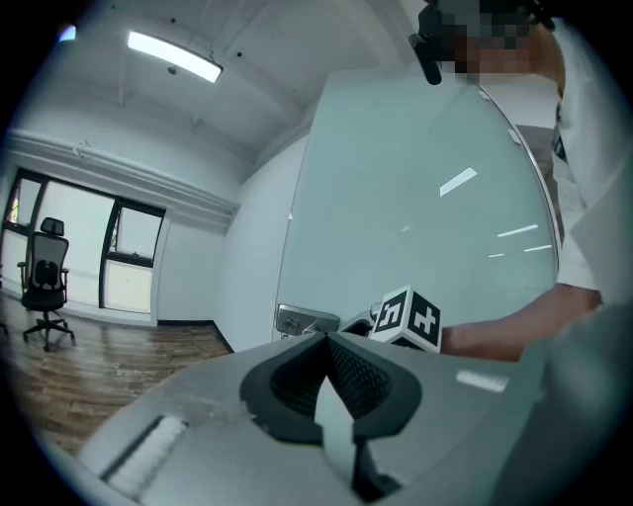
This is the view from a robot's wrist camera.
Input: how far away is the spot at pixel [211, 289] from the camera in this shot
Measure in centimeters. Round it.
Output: Approx. 199 cm.
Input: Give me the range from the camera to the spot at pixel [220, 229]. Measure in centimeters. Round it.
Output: Approx. 209 cm.
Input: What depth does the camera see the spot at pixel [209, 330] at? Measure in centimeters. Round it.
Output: Approx. 173 cm.
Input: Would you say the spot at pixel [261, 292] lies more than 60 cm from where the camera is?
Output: Yes.
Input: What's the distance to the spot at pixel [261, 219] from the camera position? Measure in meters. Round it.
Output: Approx. 1.33 m.
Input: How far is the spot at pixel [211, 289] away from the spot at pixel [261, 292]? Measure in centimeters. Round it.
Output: Approx. 154 cm.
